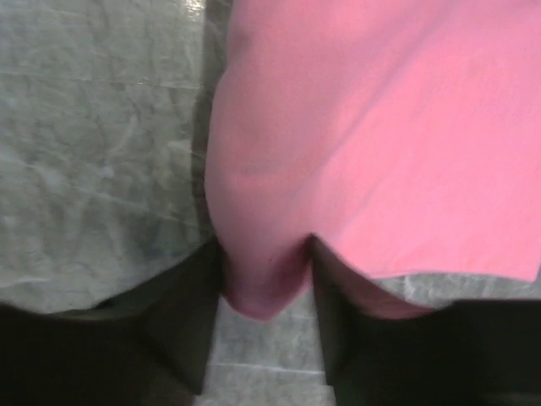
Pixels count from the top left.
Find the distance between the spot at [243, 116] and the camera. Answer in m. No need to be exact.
0.12
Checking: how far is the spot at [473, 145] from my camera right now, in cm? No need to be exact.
16
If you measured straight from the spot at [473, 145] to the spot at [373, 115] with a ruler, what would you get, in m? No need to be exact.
0.06
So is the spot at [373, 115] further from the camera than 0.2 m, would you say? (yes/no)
no
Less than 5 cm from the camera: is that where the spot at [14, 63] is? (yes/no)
no
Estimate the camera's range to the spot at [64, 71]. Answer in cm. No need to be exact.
10
